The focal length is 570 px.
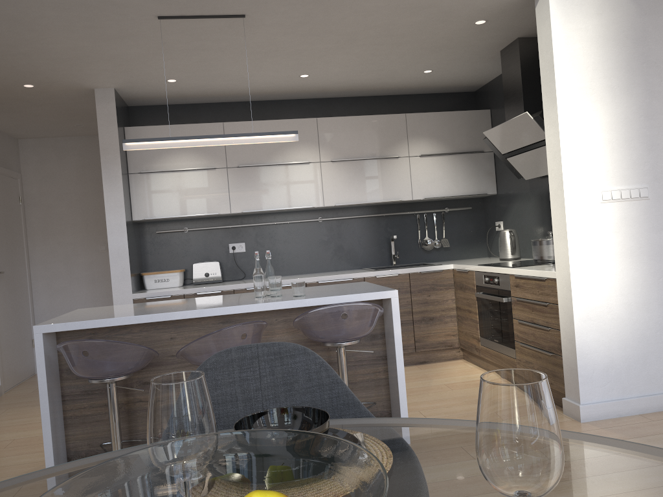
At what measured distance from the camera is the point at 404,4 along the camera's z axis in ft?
11.2

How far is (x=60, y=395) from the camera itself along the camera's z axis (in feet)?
9.81

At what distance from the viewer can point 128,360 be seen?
2.69 metres

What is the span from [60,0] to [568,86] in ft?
9.12

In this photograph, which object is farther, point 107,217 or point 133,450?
point 107,217

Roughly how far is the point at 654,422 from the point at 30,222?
5.96m

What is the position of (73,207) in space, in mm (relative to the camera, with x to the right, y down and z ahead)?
(-2796, -446, 6222)

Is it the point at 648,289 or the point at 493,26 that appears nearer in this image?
the point at 648,289

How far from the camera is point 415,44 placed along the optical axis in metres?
4.13

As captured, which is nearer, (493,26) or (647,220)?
(647,220)

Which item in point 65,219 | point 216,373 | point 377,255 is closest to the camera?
point 216,373

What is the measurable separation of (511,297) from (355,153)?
1967 mm

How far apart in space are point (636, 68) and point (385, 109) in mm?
2570

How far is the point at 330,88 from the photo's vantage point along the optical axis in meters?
5.14

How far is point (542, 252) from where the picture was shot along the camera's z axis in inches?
163

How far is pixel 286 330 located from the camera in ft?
10.5

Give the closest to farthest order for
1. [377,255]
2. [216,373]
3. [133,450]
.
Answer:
1. [133,450]
2. [216,373]
3. [377,255]

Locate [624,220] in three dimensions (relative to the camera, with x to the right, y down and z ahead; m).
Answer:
(1.68, -0.16, 3.30)

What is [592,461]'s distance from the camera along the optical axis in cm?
88

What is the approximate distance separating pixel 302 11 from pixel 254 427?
9.56 feet

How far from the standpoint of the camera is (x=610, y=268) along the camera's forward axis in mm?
3287

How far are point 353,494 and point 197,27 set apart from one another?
3469mm

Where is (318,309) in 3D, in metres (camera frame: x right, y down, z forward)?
(-0.06, 0.29, 2.79)
